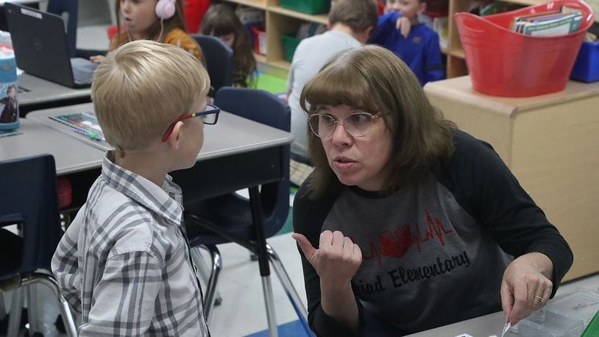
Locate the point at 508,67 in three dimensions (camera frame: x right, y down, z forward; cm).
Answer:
(64, -31, 251)

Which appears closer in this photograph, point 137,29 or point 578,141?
point 578,141

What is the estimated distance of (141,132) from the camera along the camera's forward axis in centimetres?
125

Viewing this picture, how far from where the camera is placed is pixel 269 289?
235cm

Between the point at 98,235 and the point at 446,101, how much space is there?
167 centimetres

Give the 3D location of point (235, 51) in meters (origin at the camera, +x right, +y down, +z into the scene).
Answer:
(-0.34, -0.62, 4.35)

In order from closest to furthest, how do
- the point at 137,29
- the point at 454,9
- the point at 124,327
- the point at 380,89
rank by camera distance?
the point at 124,327 → the point at 380,89 → the point at 137,29 → the point at 454,9

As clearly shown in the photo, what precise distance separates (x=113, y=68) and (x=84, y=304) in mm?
367

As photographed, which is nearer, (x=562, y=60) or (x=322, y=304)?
(x=322, y=304)

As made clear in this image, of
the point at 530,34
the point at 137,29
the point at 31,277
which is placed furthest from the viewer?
the point at 137,29

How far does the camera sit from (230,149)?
212 cm

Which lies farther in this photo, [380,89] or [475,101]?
[475,101]

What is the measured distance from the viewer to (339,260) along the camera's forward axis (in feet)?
4.17

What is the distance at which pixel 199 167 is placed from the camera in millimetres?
2127

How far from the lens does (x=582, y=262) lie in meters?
2.79

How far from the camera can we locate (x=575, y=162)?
8.66 ft

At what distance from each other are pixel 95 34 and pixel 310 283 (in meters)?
5.93

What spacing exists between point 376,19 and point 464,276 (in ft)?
7.82

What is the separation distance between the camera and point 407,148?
4.69 ft

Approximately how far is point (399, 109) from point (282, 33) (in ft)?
14.7

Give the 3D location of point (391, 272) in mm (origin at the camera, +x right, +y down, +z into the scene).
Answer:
(166, 189, 1488)

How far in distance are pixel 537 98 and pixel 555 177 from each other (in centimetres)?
27

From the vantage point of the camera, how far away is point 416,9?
12.9 ft
